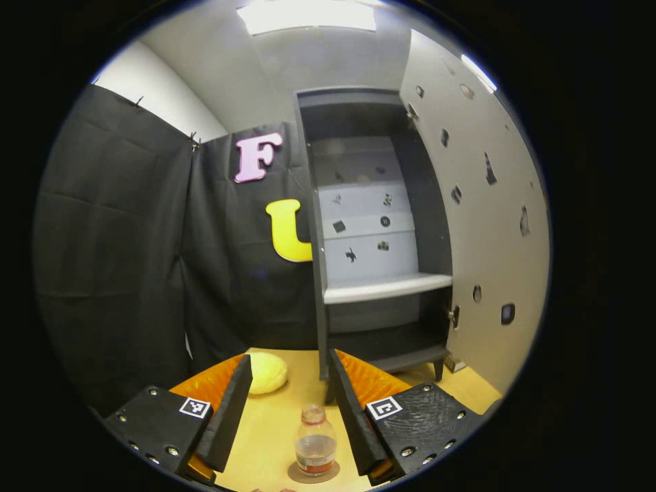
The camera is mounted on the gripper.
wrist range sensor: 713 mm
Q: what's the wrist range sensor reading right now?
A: the wrist range sensor reads 713 mm.
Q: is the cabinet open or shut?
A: the cabinet is open, with its door swung out to the right.
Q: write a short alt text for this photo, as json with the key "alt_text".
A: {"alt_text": "fisheye view from a gripper facing a cabinet, a black curtain with colourful letters and a bottle below"}
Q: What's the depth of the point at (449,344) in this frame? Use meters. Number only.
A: 0.440
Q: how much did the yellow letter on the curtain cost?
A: the photo can't show what the yellow letter cost, so i can't tell.
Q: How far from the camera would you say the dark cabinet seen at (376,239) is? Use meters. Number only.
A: 0.742
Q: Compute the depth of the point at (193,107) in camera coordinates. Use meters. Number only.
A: 1.656
